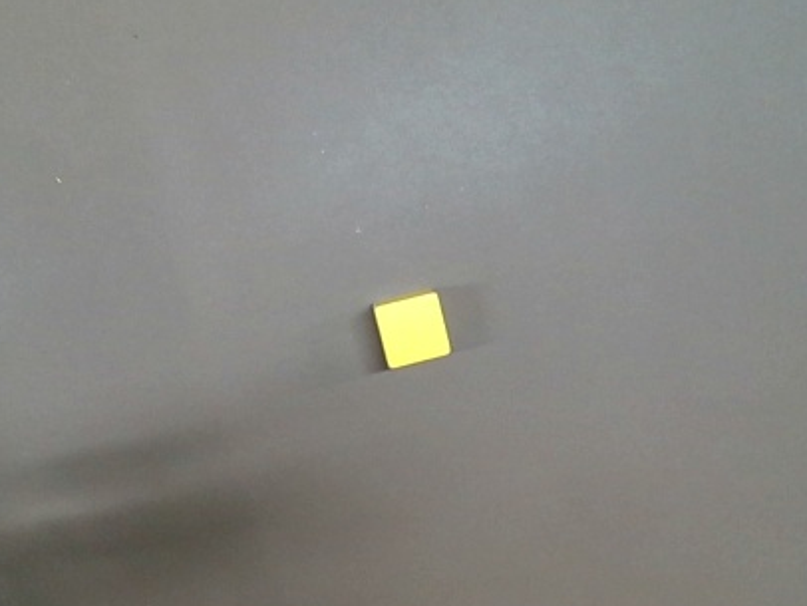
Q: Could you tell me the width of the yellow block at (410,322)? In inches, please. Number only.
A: 2.0
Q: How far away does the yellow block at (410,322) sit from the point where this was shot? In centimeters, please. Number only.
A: 60.4
